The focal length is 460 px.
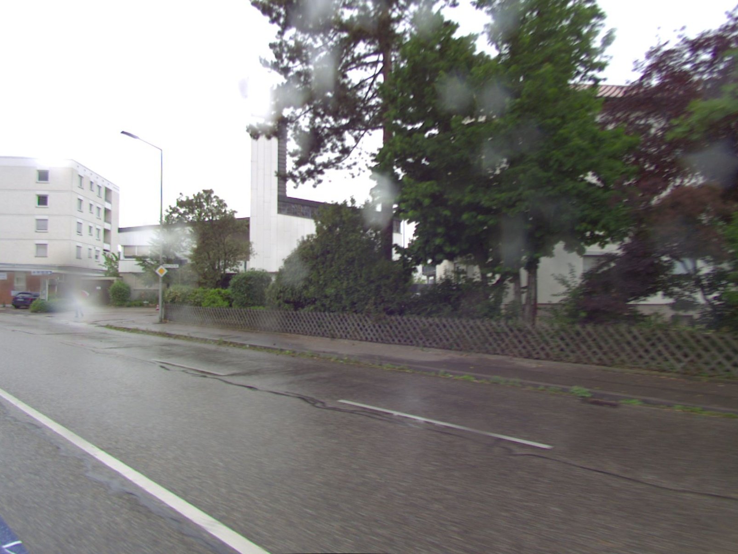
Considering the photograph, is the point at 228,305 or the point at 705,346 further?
the point at 228,305

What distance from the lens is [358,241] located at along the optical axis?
13290 millimetres

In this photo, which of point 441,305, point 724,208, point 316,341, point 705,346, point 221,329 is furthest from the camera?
point 221,329

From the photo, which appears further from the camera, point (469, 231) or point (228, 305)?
point (228, 305)

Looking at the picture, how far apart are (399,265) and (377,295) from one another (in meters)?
1.04

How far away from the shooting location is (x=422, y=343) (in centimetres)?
1201

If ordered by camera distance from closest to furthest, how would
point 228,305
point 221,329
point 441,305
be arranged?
point 441,305 < point 221,329 < point 228,305

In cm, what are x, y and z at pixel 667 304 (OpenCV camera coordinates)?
(563, 50, 910)

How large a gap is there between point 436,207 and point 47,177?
5605 centimetres

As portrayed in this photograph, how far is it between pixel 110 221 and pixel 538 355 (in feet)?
217

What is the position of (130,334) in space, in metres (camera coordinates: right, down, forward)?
(-9.26, 2.18, 17.33)

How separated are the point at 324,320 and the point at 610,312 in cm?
791

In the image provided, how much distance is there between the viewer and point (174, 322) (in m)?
20.6

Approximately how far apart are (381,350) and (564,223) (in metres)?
5.24

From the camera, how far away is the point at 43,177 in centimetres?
5054

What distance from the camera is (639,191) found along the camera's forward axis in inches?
408

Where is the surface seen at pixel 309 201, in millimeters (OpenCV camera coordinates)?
(-5613, -6873, 42913)

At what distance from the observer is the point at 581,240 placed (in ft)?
46.9

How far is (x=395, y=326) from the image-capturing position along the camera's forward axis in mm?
12690

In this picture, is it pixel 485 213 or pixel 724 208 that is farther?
pixel 485 213

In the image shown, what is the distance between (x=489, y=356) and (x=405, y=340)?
2414mm

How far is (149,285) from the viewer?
3950cm

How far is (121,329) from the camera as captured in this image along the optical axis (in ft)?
62.8
